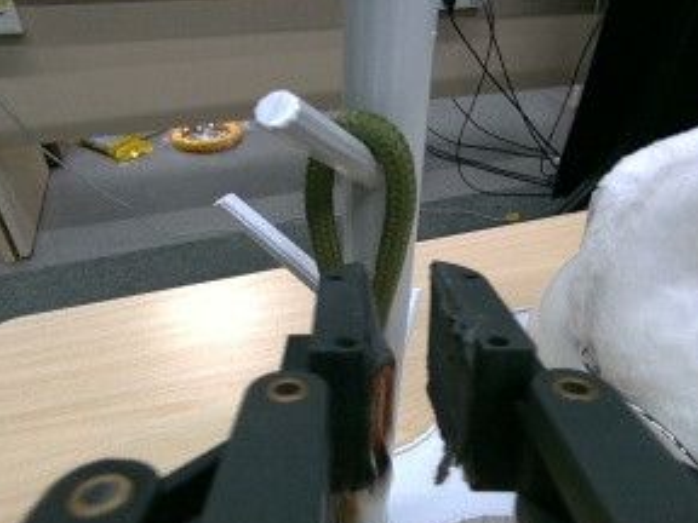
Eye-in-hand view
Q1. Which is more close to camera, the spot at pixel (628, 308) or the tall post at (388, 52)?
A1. The tall post at (388, 52)

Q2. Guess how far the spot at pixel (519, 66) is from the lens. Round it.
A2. 1.61 metres

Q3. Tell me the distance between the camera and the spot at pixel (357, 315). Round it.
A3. 0.08 metres

